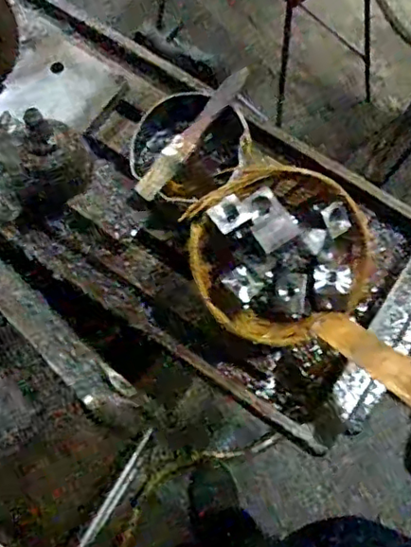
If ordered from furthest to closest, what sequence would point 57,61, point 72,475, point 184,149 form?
point 57,61 > point 184,149 > point 72,475

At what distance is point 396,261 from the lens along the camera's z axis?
1.841ft

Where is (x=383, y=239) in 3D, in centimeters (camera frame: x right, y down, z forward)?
(17.4, -3.3, 56.7)

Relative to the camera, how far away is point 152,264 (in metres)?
0.536

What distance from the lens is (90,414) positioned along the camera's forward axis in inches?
18.39

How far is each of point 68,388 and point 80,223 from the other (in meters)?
0.154

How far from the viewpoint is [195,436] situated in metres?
0.474

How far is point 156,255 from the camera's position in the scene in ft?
1.767

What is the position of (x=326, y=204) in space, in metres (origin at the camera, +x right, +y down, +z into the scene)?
(0.097, -0.055, 0.465)

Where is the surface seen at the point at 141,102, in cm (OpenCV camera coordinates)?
(-6.6, -17.6, 59.9)

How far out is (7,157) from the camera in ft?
1.729

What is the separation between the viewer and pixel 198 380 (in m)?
0.510

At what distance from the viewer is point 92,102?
22.01 inches

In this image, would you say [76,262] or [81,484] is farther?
[76,262]

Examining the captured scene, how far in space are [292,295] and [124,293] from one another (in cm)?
16.4

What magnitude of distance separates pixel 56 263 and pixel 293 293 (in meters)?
0.225

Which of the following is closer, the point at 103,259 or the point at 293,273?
the point at 293,273

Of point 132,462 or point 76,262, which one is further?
point 76,262

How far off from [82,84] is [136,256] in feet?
0.581

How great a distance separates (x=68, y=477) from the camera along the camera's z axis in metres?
0.417

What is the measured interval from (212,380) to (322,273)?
140 mm

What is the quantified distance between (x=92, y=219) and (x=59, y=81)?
14.6cm

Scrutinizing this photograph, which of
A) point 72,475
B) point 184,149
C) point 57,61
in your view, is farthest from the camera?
point 57,61
